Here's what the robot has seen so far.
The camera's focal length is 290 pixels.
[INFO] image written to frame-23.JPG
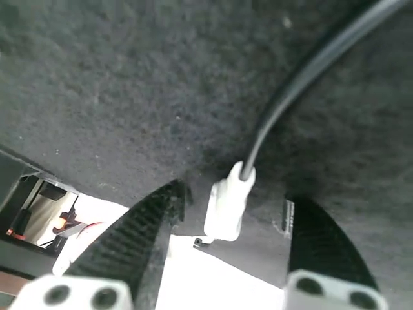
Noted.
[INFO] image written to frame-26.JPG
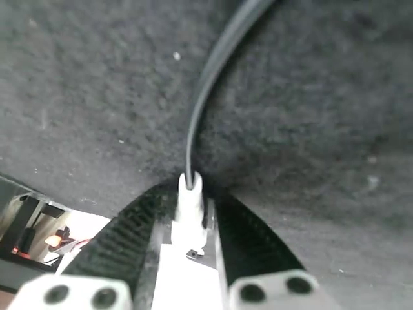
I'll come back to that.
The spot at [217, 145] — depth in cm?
8.9
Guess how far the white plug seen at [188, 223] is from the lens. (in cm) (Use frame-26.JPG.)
12.5
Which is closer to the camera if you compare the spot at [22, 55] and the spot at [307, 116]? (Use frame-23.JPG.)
spot at [307, 116]
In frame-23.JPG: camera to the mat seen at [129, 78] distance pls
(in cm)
8.2
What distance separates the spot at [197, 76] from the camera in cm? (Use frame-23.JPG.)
7.2
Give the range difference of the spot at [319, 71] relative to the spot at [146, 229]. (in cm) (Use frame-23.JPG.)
-4.4
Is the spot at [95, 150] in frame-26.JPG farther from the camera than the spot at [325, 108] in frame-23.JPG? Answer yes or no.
yes
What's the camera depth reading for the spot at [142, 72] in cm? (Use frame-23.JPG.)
7.8
